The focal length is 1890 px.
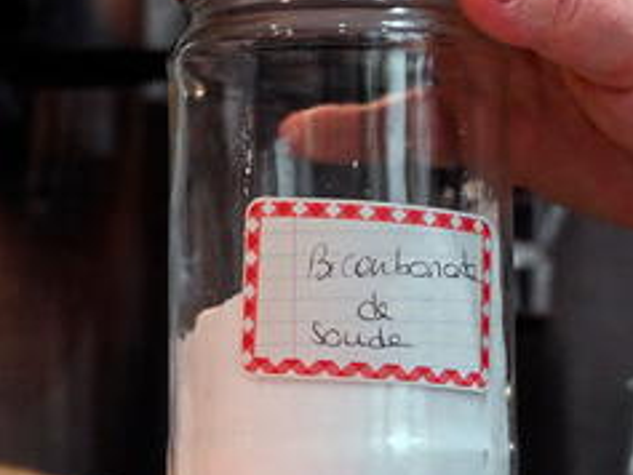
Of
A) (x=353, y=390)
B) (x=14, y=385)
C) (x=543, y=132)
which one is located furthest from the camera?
(x=14, y=385)

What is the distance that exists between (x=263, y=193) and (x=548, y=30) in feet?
0.37

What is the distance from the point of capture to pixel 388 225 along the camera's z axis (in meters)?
0.60

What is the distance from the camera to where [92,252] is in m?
1.24

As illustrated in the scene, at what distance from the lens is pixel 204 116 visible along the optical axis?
68 cm

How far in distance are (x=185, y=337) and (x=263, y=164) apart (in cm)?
8

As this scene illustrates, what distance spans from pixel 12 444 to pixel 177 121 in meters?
0.55

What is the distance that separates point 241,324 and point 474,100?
13 centimetres

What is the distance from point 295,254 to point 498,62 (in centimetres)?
14

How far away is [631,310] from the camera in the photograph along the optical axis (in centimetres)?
148

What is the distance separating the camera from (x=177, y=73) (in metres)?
0.69

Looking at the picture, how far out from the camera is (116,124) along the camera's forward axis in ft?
4.17

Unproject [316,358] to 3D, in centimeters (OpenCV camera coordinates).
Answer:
(0, 4, 60)

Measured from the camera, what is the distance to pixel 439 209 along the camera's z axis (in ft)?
2.03

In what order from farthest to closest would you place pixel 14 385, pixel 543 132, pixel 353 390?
pixel 14 385, pixel 543 132, pixel 353 390

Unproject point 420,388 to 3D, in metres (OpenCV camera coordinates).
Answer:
(0.03, 0.05, 0.60)

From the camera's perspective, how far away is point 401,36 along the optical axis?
657 mm

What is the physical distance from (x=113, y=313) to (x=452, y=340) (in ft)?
2.19

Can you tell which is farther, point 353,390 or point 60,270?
point 60,270

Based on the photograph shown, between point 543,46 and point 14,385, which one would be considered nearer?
point 543,46

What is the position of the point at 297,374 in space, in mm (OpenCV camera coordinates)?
(-6, 43, 596)

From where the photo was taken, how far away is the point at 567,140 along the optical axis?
0.88 metres

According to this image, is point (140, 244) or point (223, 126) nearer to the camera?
point (223, 126)
